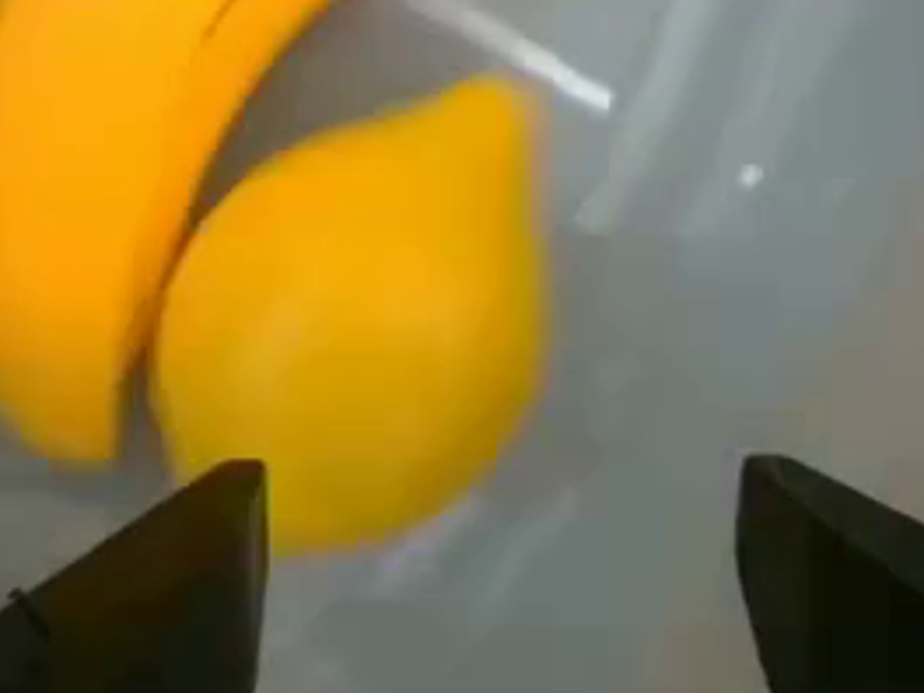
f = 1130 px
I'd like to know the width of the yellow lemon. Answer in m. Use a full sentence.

The width of the yellow lemon is 0.042 meters.

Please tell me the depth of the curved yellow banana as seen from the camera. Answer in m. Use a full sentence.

The distance between the camera and the curved yellow banana comes out to 0.113 meters.

